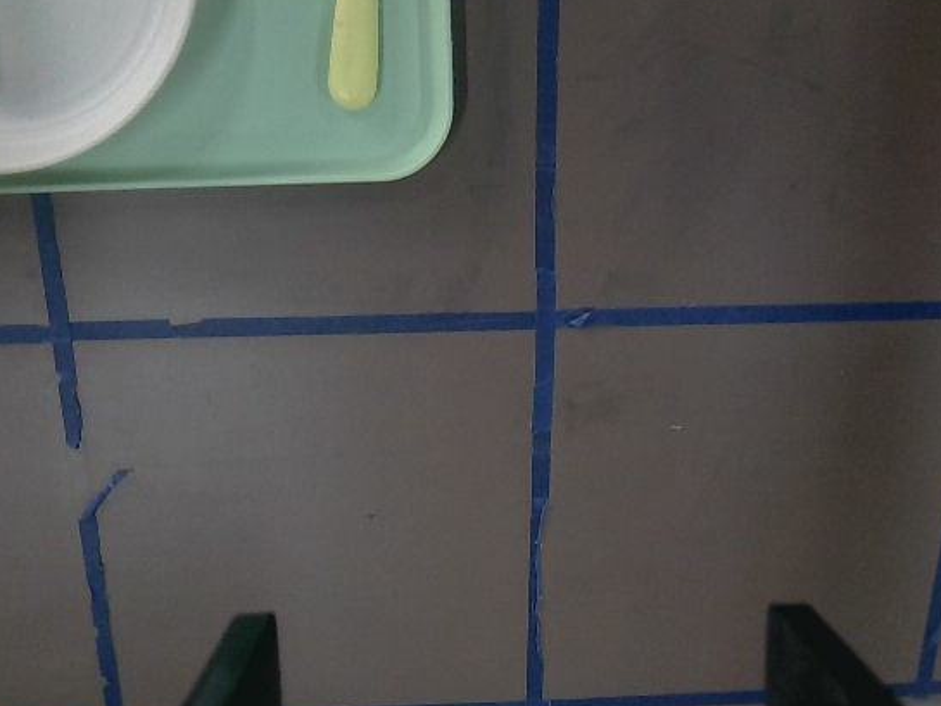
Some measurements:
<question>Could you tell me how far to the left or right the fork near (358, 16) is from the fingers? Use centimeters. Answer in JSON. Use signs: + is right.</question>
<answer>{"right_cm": -5.8}</answer>
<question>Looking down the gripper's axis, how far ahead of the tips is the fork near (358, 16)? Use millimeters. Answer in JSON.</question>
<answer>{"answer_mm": 217}</answer>
